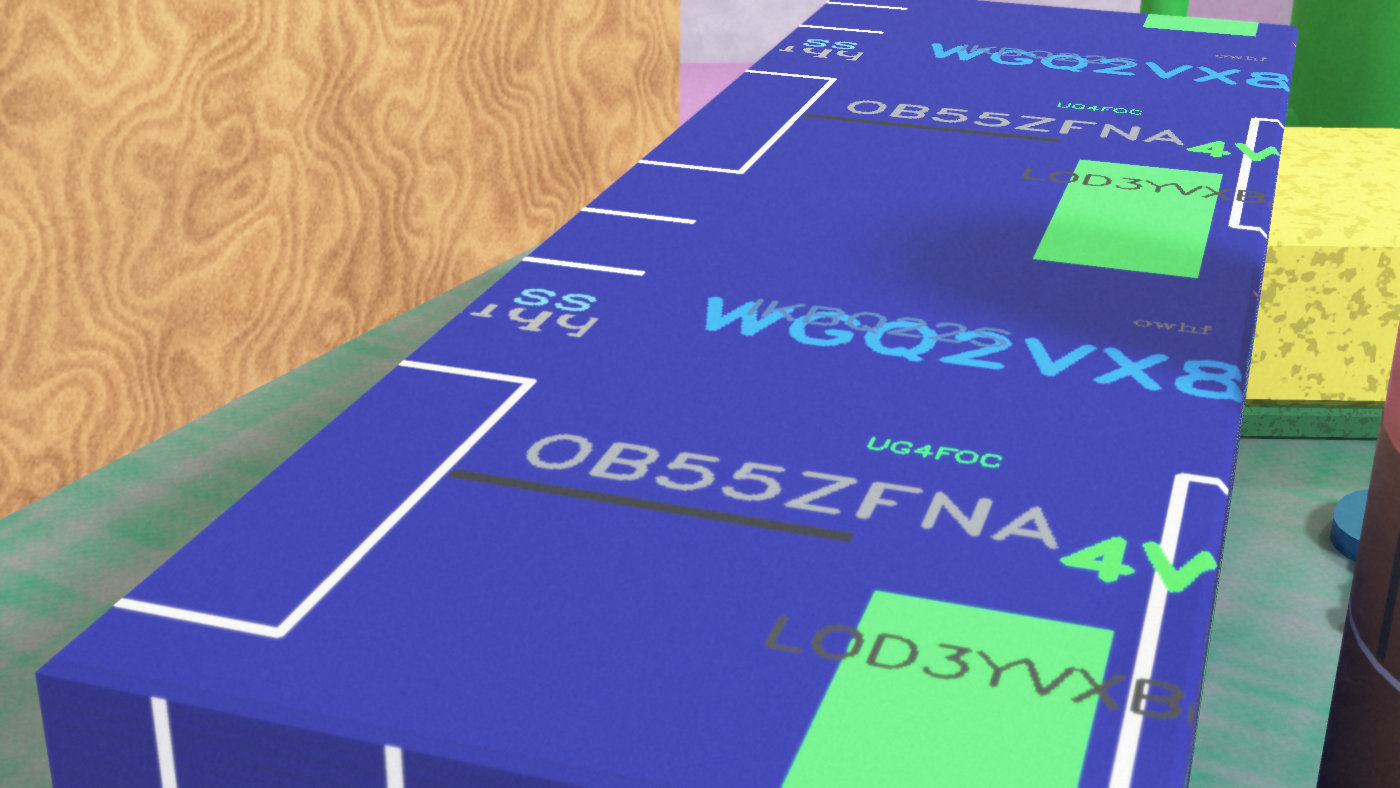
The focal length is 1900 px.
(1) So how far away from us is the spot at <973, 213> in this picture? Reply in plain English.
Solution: Depth: 20.7 cm.
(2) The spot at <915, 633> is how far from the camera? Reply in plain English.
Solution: The camera is 12.8 cm from the spot at <915, 633>.
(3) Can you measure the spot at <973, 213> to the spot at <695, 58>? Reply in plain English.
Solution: It comes to 314.9 cm.
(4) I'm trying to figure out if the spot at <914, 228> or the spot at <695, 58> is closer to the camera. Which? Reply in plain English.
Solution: The spot at <914, 228> sits closer.
